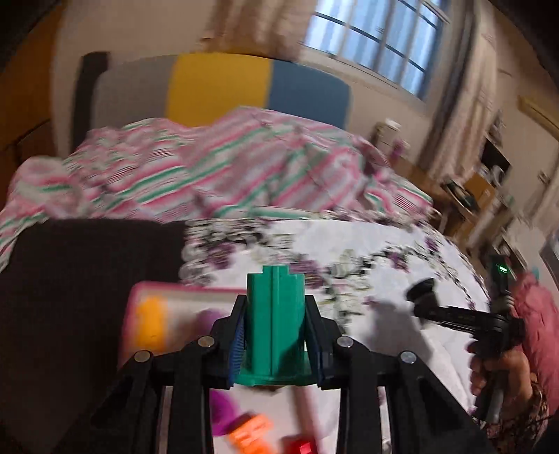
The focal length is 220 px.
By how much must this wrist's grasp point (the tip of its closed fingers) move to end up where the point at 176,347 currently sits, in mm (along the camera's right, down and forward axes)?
(-112, 84, 76)

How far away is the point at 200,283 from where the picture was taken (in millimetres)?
282

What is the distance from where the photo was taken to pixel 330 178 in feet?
1.66

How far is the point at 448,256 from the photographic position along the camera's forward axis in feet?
1.61

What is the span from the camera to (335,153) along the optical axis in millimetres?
502

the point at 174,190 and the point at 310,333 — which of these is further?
the point at 174,190

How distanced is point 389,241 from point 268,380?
0.46m

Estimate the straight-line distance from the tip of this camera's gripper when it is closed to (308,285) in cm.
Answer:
20.2

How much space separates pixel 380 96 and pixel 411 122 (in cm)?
34.0

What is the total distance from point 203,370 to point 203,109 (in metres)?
0.85

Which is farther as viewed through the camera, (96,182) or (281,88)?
(281,88)

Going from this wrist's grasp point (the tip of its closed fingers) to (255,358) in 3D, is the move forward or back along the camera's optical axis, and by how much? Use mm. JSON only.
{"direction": "back", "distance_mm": 41}

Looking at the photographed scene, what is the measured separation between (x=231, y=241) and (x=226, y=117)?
0.48m

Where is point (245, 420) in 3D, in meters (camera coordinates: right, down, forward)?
(-0.029, 0.173, 0.156)

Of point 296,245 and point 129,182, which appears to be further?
point 129,182

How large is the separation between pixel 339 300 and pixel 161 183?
1.577 ft

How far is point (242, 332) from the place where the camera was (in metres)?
0.10

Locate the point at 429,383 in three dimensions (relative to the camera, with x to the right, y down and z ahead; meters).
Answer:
(0.051, 0.046, 0.045)

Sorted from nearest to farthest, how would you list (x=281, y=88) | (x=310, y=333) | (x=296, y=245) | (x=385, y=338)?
(x=310, y=333)
(x=385, y=338)
(x=296, y=245)
(x=281, y=88)

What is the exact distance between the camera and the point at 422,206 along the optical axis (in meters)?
0.55

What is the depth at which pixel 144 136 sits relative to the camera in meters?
0.54

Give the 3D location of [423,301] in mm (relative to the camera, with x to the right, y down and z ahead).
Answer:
(208, 80, 239)

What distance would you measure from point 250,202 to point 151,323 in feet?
1.34

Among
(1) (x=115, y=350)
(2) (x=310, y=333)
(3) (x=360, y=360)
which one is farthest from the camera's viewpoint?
(1) (x=115, y=350)

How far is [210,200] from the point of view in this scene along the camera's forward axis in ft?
1.69

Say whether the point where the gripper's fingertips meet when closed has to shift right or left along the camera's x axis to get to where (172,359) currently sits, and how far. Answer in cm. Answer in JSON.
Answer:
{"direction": "left", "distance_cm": 3.9}

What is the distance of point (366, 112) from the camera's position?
102.3 cm
